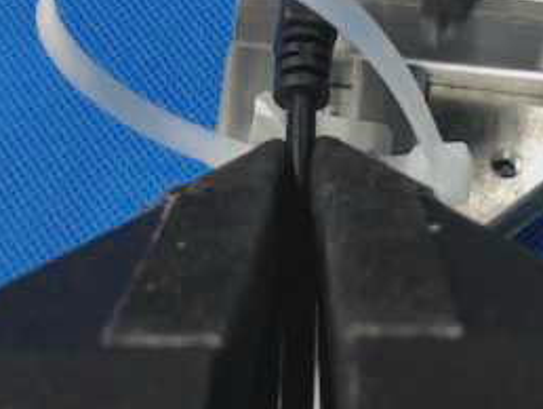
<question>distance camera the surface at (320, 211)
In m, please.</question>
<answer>around 0.124 metres</answer>
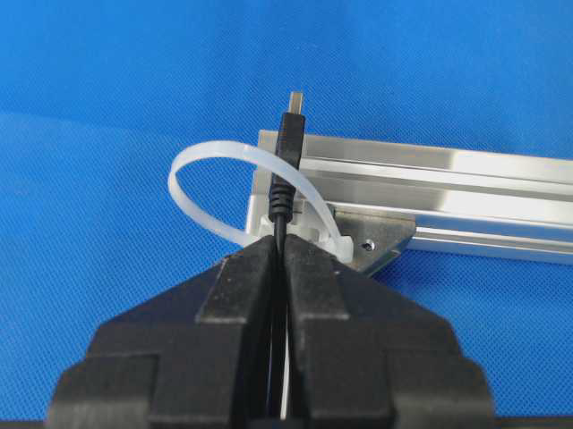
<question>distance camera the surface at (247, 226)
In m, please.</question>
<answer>around 0.189 metres</answer>
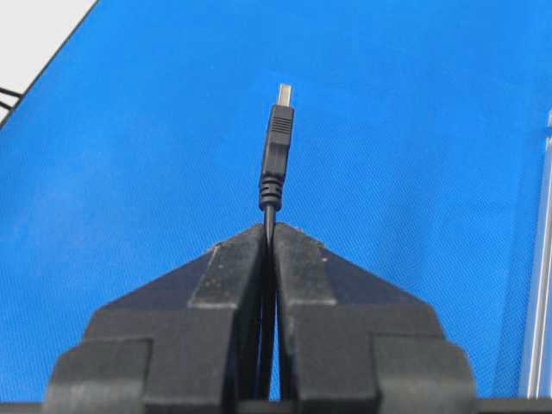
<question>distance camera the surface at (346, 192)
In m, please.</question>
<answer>around 0.268 metres</answer>
